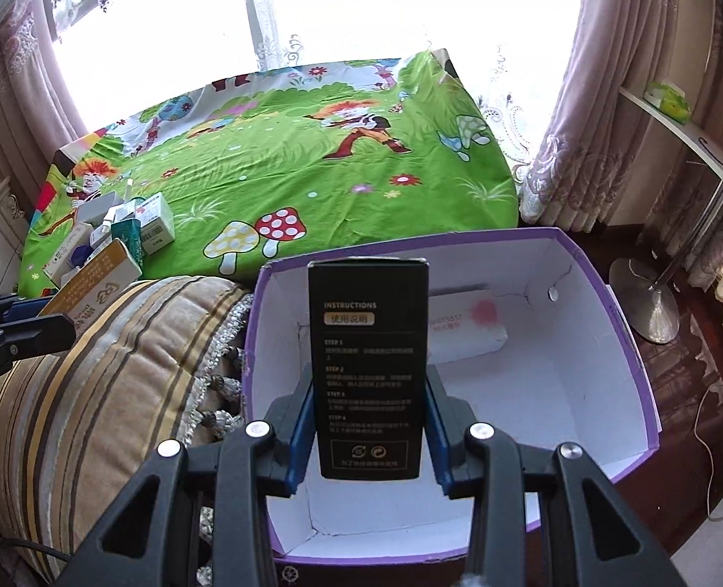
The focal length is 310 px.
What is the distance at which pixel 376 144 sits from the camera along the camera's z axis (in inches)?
15.62

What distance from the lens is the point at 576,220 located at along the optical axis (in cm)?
92.1

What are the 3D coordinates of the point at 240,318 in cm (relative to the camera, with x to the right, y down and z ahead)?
(-10.0, 2.1, 24.0)

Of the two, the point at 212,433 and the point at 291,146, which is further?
the point at 291,146

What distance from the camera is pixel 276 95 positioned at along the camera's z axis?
1.877 feet

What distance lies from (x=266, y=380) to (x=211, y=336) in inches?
2.26

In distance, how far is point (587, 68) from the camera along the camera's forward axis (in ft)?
1.574

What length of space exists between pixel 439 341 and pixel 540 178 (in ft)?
2.957

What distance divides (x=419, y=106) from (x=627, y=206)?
3.770ft

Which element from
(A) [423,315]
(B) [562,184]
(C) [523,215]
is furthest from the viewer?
(C) [523,215]

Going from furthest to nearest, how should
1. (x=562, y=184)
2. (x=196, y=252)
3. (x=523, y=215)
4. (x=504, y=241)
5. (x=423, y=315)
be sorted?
(x=523, y=215)
(x=562, y=184)
(x=196, y=252)
(x=504, y=241)
(x=423, y=315)

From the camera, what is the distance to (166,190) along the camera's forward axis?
389 millimetres

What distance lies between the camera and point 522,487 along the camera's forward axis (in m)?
0.053

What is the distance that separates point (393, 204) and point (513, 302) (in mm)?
189

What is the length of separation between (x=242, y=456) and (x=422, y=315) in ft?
0.219

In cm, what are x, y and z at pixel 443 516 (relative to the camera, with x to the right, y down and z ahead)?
(7.3, 20.4, 21.8)

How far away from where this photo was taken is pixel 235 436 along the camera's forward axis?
0.239ft

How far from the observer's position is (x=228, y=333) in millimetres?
219

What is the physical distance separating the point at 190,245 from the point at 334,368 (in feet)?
0.941

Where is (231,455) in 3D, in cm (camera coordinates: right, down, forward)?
(-3.4, 4.1, 6.5)

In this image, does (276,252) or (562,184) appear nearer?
(276,252)

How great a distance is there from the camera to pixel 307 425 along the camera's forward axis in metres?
0.089

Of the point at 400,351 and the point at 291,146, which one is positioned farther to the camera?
the point at 291,146
